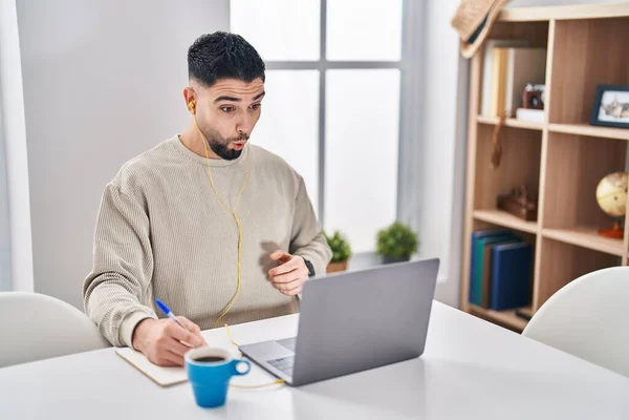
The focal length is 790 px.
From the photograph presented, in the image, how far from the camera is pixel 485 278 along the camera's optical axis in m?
3.35

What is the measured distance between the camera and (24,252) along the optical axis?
2498 mm

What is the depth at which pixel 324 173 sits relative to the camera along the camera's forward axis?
3.32 metres

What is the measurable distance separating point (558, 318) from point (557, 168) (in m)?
1.31

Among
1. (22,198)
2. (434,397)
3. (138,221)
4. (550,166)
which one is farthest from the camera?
(550,166)

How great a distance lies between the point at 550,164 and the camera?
2.96m

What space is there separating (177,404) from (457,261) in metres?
2.31

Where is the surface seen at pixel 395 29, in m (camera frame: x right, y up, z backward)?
(0.35, 0.77, -3.41)

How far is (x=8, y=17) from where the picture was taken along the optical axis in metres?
2.37

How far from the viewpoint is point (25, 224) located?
2.48m

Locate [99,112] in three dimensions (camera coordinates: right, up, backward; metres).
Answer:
(-0.69, 0.31, -2.54)

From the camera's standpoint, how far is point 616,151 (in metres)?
3.07

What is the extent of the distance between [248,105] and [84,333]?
2.12 feet

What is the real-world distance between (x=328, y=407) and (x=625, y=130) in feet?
5.93

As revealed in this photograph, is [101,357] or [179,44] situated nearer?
[101,357]

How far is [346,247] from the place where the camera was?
3.17m

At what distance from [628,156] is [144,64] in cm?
183

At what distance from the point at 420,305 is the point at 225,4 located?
1.59m

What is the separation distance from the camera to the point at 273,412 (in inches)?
50.3

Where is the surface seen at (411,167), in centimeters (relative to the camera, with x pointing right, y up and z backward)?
(44, 19, -356)

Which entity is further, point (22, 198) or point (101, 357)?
point (22, 198)

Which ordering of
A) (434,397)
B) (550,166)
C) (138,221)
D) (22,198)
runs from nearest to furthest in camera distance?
(434,397) < (138,221) < (22,198) < (550,166)

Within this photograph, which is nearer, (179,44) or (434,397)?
(434,397)
